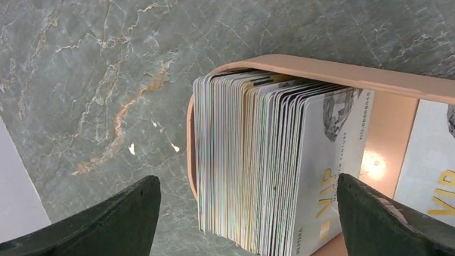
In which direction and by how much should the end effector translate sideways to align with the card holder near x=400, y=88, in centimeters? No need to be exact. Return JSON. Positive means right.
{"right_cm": 6}
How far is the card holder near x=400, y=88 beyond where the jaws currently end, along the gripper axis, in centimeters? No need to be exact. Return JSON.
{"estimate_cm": 1}
